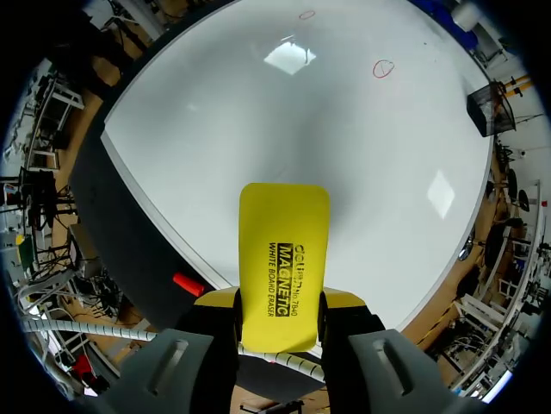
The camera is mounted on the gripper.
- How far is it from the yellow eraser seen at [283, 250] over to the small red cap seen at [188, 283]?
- About 0.158 metres.
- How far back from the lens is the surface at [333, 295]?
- Close to 0.086 metres.
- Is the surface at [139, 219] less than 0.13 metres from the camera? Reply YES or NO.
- NO
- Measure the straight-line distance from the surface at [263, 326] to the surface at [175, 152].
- Somewhere around 0.194 metres.
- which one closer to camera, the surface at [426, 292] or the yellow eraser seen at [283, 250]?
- The yellow eraser seen at [283, 250].
